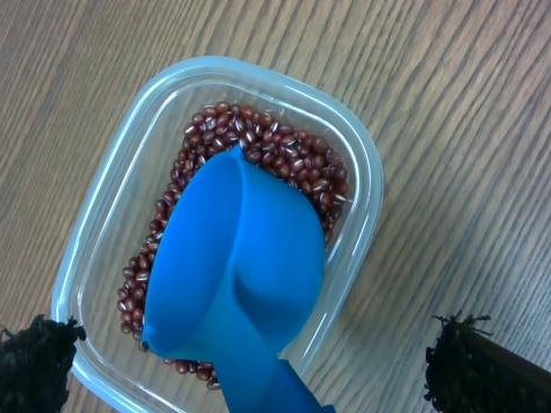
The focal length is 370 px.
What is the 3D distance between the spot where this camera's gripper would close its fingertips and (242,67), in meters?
0.110

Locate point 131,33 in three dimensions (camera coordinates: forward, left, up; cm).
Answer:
(23.8, 9.4, 11.3)

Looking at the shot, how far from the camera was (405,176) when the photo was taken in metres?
0.211

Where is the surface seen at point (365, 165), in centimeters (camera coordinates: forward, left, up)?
(14.6, -3.5, 1.6)

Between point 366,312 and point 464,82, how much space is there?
0.138 metres

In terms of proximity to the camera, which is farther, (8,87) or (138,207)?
(8,87)

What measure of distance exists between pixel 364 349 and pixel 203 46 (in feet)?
0.674

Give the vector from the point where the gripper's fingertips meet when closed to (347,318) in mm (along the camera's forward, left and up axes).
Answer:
(121, -46, -30)

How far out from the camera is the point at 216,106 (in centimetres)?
18.1

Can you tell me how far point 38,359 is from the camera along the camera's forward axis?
0.078 meters

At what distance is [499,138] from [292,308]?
15.3cm

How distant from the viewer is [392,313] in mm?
212

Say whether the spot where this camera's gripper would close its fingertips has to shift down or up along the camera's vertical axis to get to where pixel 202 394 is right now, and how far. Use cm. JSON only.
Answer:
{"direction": "down", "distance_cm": 8.2}

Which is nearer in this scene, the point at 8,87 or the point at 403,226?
the point at 403,226

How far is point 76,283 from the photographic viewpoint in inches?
6.59

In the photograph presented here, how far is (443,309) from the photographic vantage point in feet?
0.682

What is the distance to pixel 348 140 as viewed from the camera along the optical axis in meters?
0.148

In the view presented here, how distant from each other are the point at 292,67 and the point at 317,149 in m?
0.075

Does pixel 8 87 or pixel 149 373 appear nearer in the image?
pixel 149 373

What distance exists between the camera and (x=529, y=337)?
0.202 m

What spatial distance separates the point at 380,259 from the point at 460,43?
0.127m

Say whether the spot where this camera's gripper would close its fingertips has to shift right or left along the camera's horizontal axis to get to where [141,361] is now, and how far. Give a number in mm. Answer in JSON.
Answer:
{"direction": "left", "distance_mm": 60}

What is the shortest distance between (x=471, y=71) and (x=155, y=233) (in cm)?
19.1

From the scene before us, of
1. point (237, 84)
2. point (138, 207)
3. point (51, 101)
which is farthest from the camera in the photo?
point (51, 101)

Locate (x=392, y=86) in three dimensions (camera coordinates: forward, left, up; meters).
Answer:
(0.213, -0.066, 0.068)

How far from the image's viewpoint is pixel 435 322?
0.684 ft

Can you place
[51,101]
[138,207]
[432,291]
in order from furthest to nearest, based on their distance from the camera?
[51,101] → [432,291] → [138,207]
